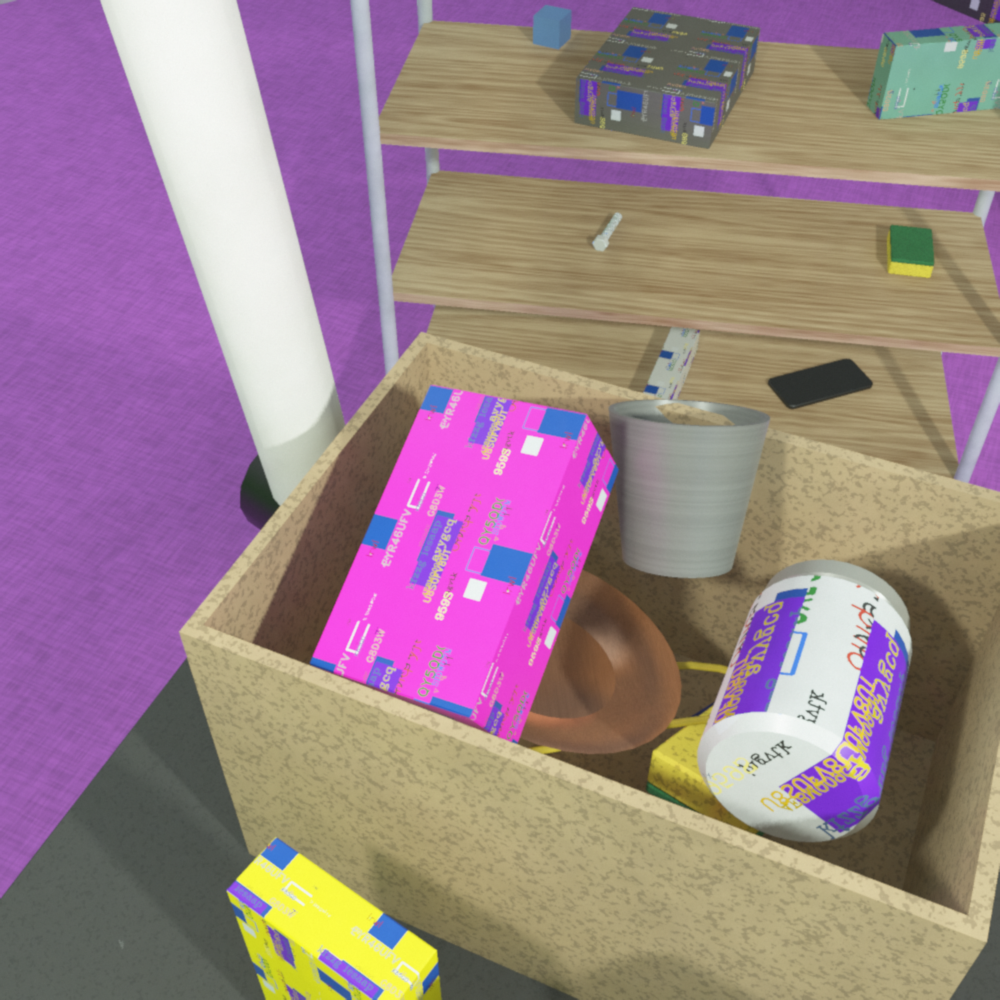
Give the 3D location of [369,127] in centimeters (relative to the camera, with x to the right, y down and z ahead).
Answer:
(-15.3, -43.8, 139.3)

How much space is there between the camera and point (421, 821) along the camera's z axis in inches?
23.72

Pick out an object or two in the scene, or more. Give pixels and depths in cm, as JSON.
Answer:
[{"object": "cup", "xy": [683, 485], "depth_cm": 62.3}, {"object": "jar", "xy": [810, 703], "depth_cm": 54.7}]

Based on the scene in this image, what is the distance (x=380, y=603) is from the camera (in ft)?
1.90

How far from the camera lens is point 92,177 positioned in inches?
105.78

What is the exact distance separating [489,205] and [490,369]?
1052 millimetres

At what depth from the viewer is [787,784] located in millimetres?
560

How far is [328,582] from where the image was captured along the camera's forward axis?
2.304 feet

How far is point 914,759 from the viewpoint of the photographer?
0.77 m

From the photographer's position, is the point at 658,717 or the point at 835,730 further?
the point at 658,717

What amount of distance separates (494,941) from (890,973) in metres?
0.23

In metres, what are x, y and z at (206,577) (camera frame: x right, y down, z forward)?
(-0.456, 0.120, 1.844)

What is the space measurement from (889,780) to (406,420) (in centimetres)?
38.6

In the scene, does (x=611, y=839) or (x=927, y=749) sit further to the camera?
(x=927, y=749)

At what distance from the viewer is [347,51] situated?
3.13 meters

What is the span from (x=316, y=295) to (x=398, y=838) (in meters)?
1.86

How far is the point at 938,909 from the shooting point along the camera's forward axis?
47.5 cm
